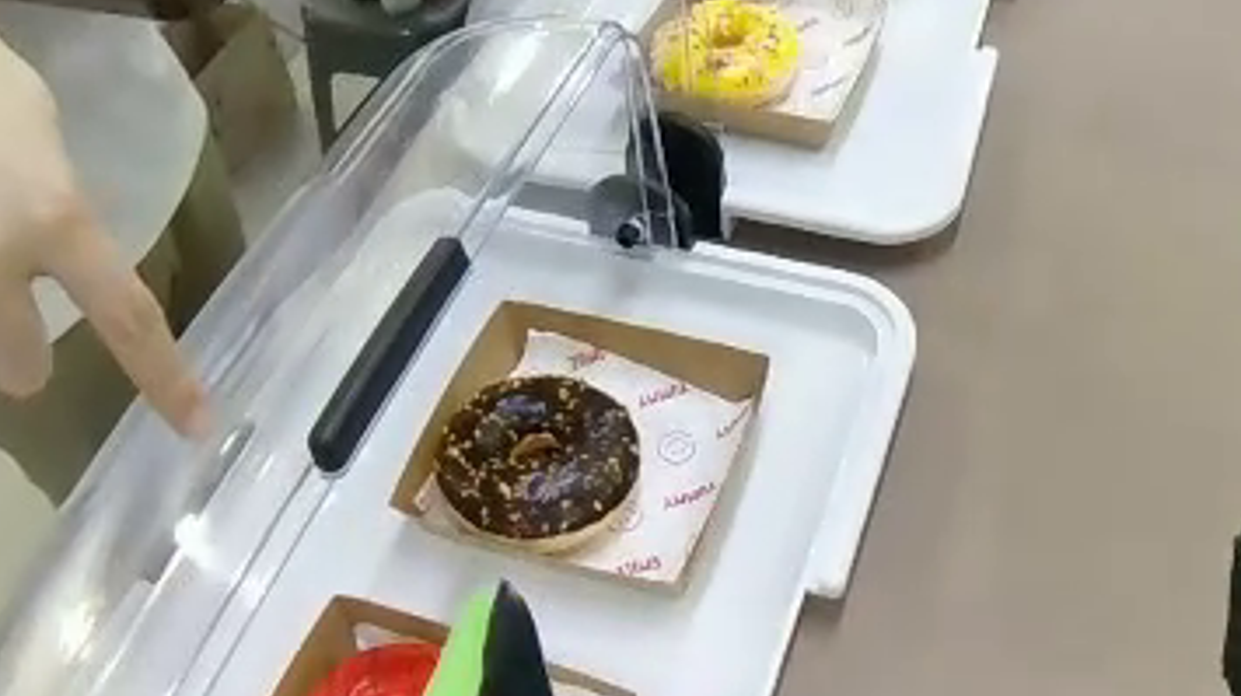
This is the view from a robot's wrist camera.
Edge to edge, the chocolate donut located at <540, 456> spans 9.1cm.
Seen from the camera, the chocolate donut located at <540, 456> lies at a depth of 56.0cm.
